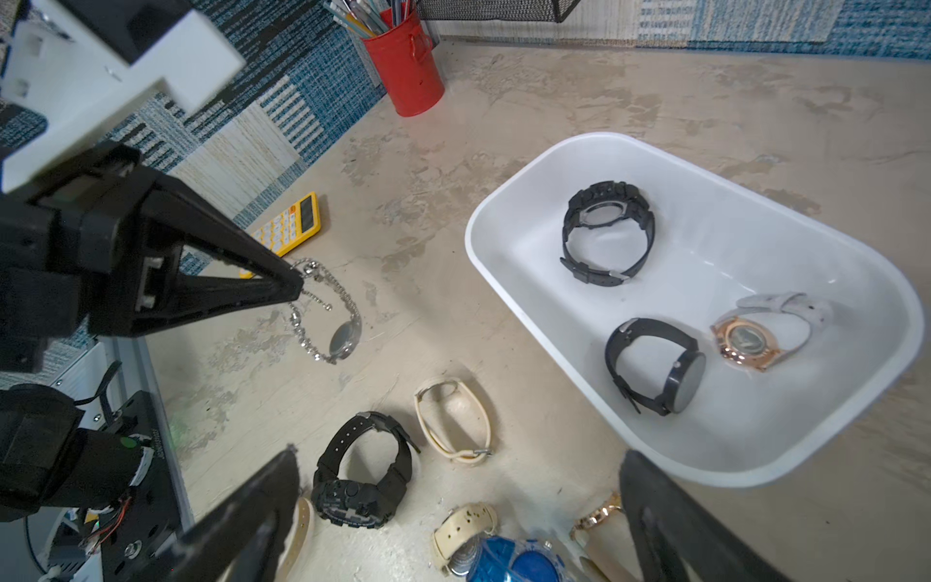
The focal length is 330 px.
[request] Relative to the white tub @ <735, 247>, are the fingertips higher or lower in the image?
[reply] lower
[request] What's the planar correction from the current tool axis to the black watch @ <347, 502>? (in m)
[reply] left 0.077 m, down 0.129 m
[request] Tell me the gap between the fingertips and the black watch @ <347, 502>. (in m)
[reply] 0.167 m
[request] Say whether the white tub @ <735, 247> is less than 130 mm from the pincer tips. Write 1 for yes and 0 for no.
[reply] 0
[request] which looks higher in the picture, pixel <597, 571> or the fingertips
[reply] the fingertips
